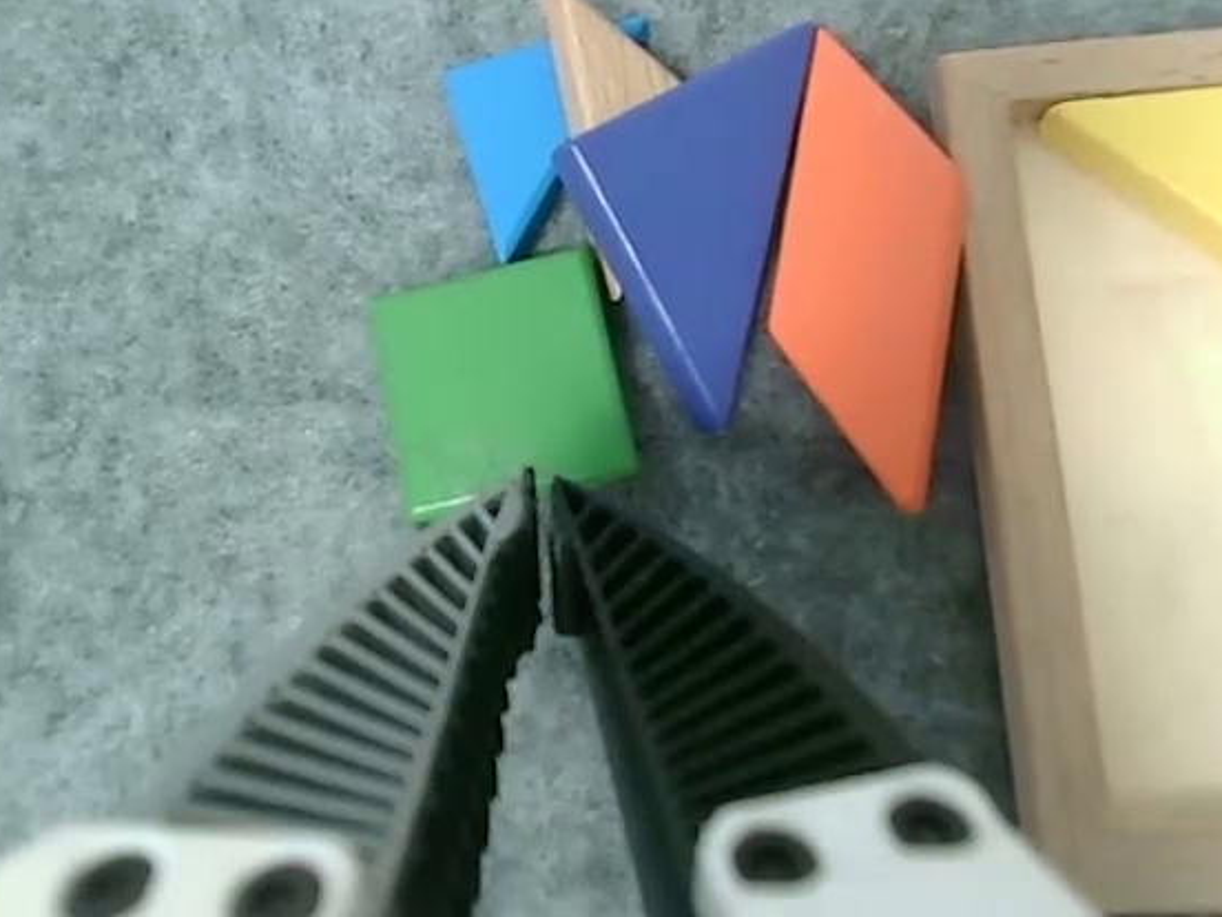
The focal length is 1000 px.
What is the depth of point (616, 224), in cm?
14.0
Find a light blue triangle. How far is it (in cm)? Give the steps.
Pixel: (508, 142)
Edges: (493, 57), (540, 225)
Size in the image = √((540 − 493)² + (225 − 57)²) = 174 px
True size ≈ 2.8 cm
Distance = focal length × true size / size in the image = 1000 × 2.8 / 174 = 16.1 cm
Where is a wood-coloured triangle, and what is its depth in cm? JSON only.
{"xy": [601, 56], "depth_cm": 14.8}
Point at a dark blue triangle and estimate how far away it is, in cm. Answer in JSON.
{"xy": [698, 220], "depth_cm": 14.3}
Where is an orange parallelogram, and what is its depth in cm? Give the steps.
Pixel: (864, 277)
Edges: (778, 259), (956, 283)
Size in the image = √((956 − 778)² + (283 − 259)²) = 180 px
True size ≈ 2.5 cm
Distance = focal length × true size / size in the image = 1000 × 2.5 / 180 = 13.9 cm
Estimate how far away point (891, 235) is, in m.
0.14
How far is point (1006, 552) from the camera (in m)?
0.14
